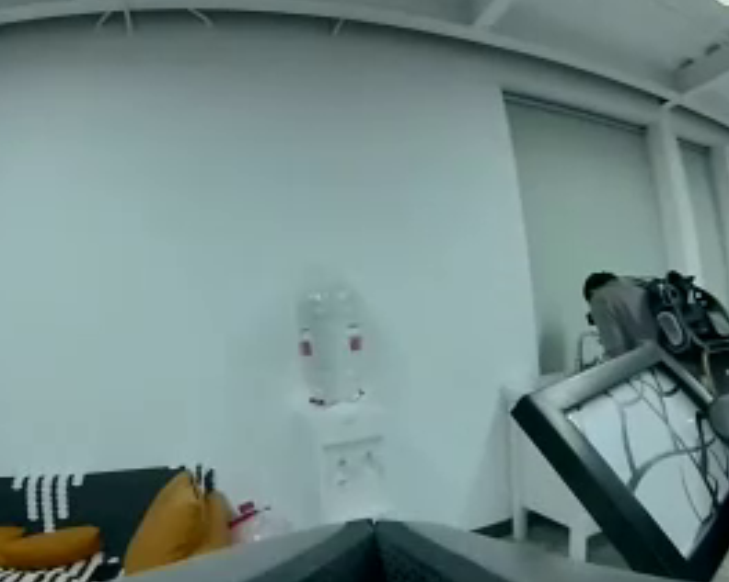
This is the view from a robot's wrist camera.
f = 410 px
If I'm looking through this camera, how far away is the spot at pixel (448, 17)?
Options: 2.3 metres | 1.3 metres
Answer: 2.3 metres
If I'm looking through this camera, how far away is the spot at pixel (705, 92)?
Options: 1.4 metres | 2.7 metres | 0.4 metres | 0.7 metres
Answer: 2.7 metres
If I'm looking through this camera, how far away is the spot at pixel (512, 147)?
Options: 3.0 metres | 1.8 metres
Answer: 3.0 metres
